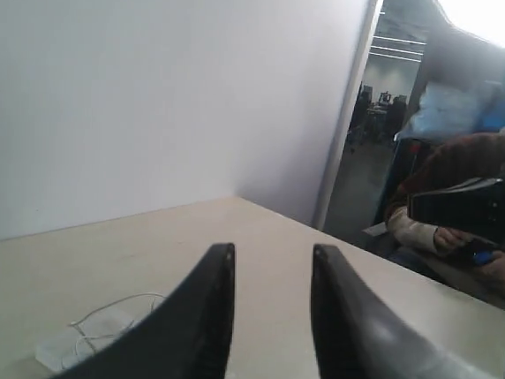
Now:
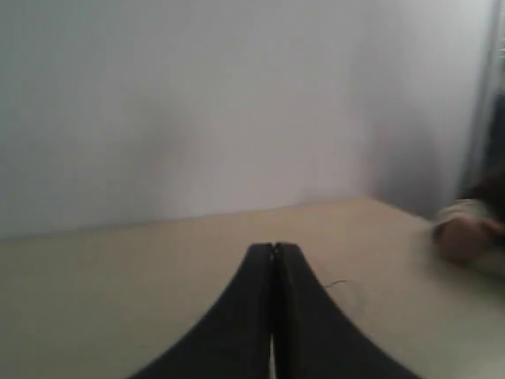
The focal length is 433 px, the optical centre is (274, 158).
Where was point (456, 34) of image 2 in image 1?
[307, 38]
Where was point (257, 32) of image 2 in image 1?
[94, 22]
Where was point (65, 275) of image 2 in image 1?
out of view
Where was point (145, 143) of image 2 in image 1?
out of view
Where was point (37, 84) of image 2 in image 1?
out of view
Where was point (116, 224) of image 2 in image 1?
out of view
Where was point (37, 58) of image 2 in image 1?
out of view
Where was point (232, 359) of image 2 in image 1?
on the gripper
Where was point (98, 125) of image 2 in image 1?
out of view
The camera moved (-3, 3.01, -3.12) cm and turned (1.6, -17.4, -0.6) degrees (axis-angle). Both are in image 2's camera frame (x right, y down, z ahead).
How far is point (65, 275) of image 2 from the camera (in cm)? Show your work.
Same point in image 1: out of view, so can't triangulate
Depth ≈ 56.1 cm
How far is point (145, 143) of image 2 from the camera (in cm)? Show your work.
Same point in image 1: out of view, so can't triangulate
Depth ≈ 71.5 cm
